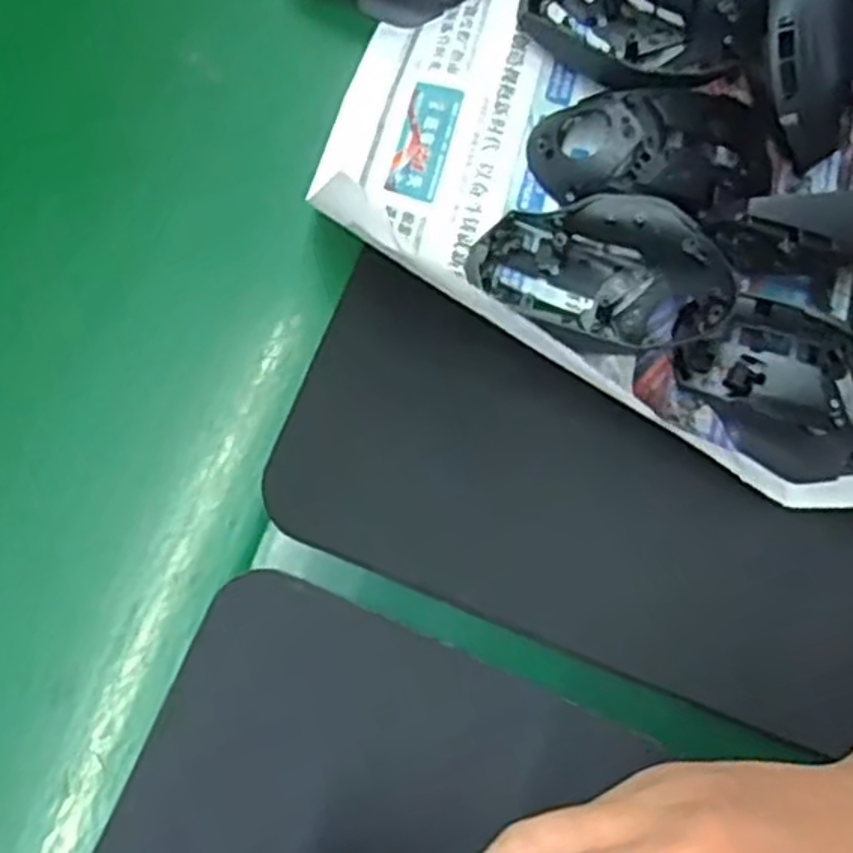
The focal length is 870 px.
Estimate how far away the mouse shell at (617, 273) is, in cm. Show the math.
Edge pixels: (479, 290), (714, 242)
Real size ≈ 11.2 cm
Size in the image = √((714 − 479)² + (290 − 242)²) = 240 px
Distance = focal length × real size / size in the image = 870 × 11.2 / 240 = 40.6 cm
